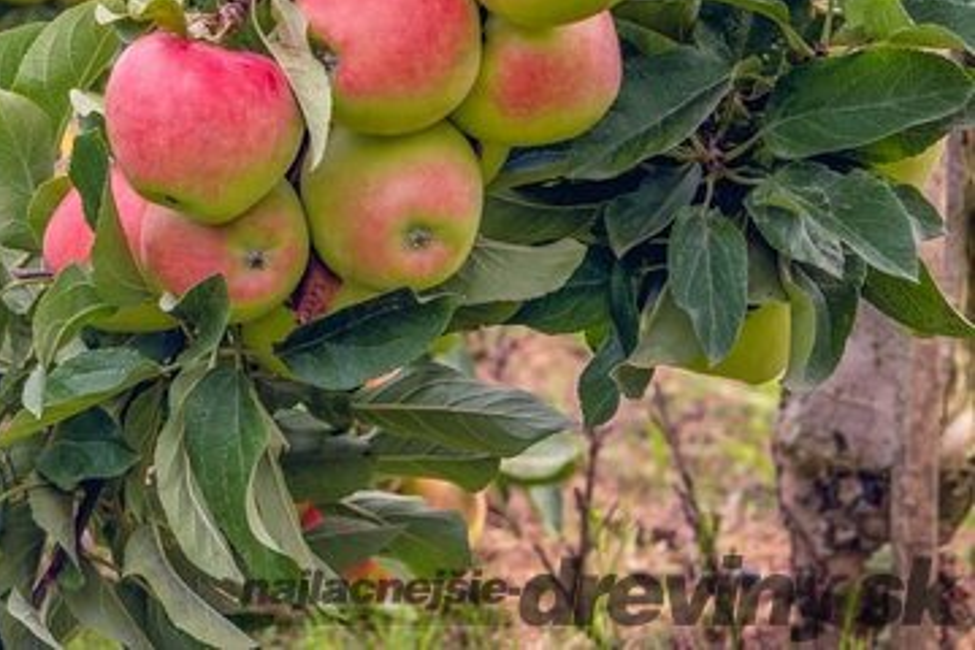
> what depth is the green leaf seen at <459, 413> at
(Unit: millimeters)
1275
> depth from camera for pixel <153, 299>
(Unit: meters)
1.15
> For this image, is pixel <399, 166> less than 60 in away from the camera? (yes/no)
Yes
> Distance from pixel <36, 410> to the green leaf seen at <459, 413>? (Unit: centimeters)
22
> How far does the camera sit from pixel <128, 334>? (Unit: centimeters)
120
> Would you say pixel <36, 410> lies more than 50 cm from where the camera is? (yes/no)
Yes
